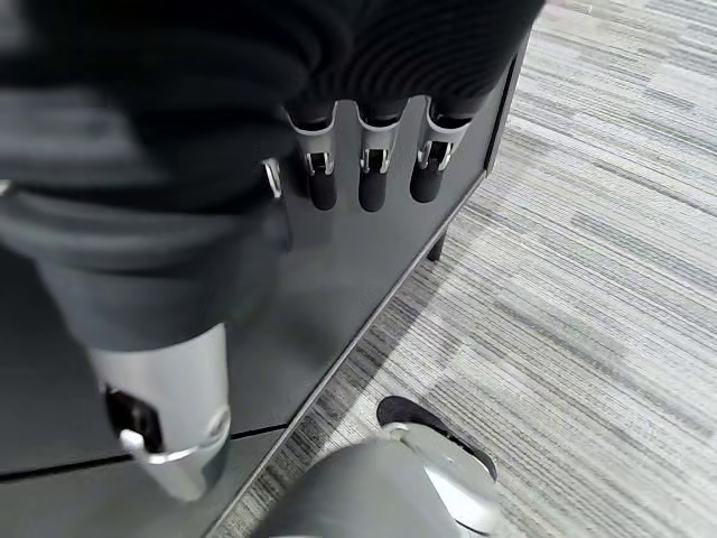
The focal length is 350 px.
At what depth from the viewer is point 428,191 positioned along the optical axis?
178 mm

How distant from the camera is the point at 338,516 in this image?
0.511ft

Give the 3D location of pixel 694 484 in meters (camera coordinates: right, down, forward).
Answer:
(0.471, 0.265, 0.459)

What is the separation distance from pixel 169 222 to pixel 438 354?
588 mm

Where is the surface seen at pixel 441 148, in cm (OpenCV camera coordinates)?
(3.8, -5.2, 13.2)

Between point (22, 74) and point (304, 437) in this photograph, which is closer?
point (22, 74)

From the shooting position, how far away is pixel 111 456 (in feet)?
0.616

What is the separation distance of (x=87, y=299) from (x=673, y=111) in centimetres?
94.9

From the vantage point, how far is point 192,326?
7.5cm

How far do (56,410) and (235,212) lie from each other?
0.141 meters

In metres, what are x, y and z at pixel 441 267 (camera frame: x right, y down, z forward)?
(0.186, -0.035, 0.650)

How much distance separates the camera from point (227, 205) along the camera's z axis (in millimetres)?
68

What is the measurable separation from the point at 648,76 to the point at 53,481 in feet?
3.413

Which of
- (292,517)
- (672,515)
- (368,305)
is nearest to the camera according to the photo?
(292,517)

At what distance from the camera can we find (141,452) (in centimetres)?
9.5

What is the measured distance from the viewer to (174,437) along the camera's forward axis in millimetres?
94

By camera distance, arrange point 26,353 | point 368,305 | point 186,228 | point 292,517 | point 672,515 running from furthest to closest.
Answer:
1. point 672,515
2. point 368,305
3. point 292,517
4. point 26,353
5. point 186,228

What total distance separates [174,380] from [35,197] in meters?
0.047

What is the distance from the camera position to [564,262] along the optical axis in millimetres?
604

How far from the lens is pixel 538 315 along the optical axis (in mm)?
584

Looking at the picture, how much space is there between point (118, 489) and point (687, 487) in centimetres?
66.2

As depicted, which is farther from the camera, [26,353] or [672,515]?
[672,515]
